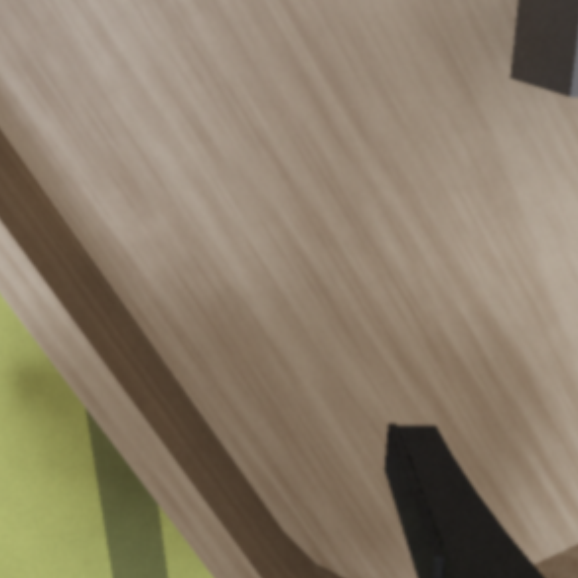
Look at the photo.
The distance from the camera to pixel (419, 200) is 12.7 centimeters.
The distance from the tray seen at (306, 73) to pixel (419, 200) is 3.0 centimeters.
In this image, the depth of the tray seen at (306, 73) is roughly 11.7 centimeters.
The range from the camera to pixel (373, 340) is 13.8 centimeters.
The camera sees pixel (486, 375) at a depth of 14.2 centimeters.
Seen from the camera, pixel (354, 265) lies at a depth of 13.1 centimeters.
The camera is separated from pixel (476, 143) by 12.4 centimeters.
